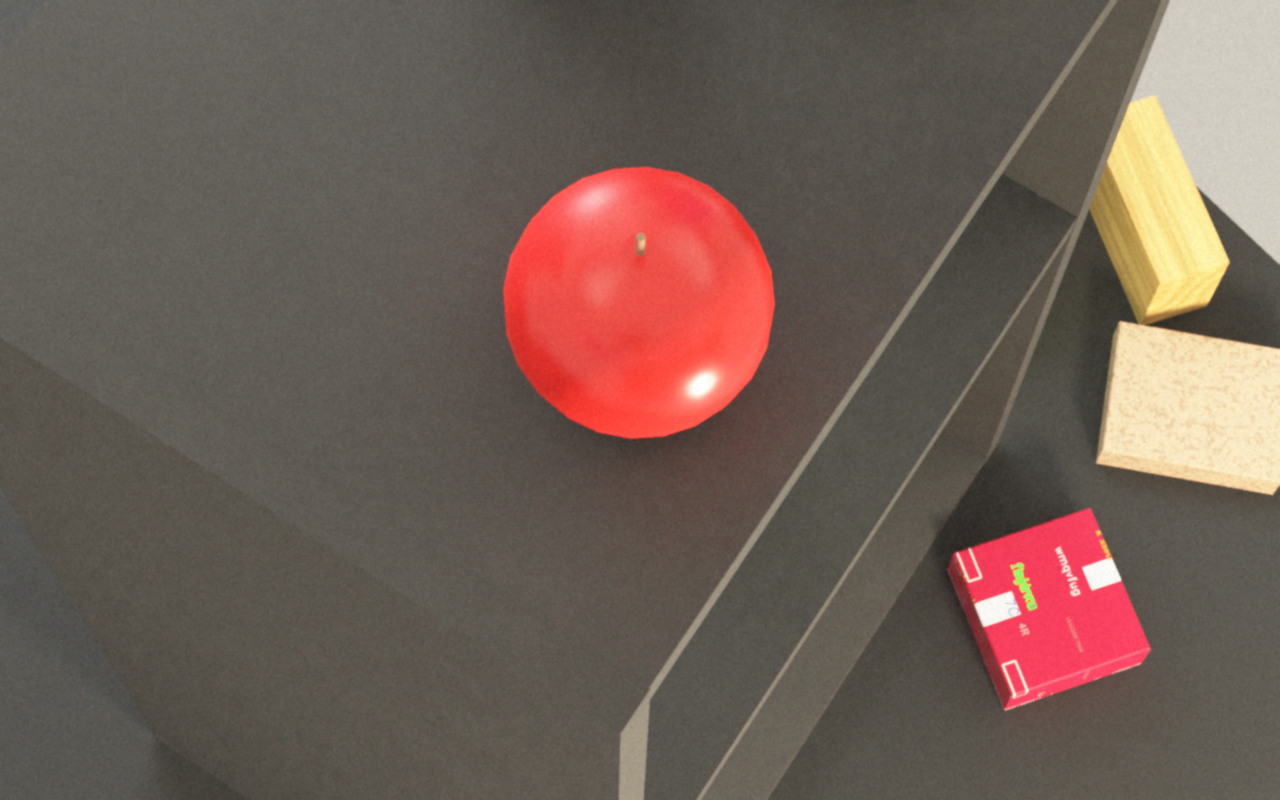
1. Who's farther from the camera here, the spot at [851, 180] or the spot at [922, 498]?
the spot at [922, 498]
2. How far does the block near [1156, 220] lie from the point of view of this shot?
approximately 1.45 meters
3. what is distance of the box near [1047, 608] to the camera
approximately 1.41 meters
